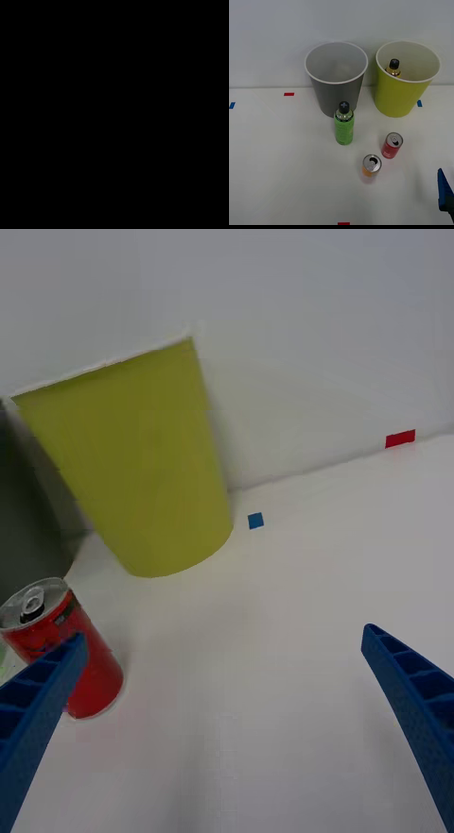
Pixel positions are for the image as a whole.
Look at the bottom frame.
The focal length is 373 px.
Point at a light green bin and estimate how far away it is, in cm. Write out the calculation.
Location: (133, 475)
Edges: (101, 367), (172, 574)
Size in pixels = √((172 - 101)² + (574 - 367)²) = 219 px
Actual size ≈ 22.8 cm
Distance from the camera = focal length · actual size / size in pixels = 373 · 22.8 / 219 = 38.8 cm
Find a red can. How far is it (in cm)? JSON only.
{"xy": [96, 679], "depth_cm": 28.0}
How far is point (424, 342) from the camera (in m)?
0.49
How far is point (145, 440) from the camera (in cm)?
34.7
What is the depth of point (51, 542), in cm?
49.6
